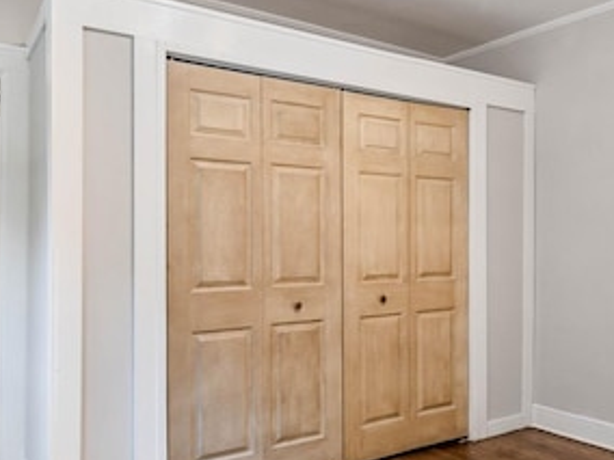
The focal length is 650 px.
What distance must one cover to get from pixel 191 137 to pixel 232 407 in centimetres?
127

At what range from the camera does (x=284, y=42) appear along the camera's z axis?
332 centimetres

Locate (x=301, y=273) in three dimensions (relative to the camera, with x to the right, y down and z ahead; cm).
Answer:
(-1, 23, 338)

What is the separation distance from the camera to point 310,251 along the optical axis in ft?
11.2

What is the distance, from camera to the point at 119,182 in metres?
2.95

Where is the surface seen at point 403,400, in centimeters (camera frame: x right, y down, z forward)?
(57, 99, 366)

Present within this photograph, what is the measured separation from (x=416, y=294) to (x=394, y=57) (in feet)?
4.45

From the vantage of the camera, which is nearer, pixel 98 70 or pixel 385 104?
pixel 98 70

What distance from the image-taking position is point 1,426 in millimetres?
3592

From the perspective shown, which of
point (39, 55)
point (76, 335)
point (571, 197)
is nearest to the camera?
point (76, 335)

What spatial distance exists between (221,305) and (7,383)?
1.28 m

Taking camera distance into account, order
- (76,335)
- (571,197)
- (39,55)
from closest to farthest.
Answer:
(76,335), (39,55), (571,197)

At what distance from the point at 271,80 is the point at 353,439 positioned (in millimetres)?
1914

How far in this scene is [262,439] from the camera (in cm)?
320

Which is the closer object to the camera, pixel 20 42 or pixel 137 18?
pixel 137 18

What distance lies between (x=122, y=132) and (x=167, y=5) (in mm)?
603

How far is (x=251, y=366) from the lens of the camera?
3206 mm

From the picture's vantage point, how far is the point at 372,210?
3.63m

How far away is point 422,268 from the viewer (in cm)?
378

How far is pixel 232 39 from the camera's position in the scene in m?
3.20

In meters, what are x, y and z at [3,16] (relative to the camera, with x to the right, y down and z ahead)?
(-1.45, -1.03, 3.58)

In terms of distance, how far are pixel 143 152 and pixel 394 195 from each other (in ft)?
4.57

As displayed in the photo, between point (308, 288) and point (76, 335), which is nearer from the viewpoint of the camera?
point (76, 335)
